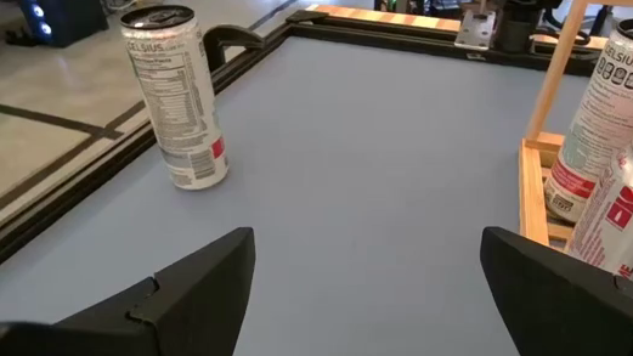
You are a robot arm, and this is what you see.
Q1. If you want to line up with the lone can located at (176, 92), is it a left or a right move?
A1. left

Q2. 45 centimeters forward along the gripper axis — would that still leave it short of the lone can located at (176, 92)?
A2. no

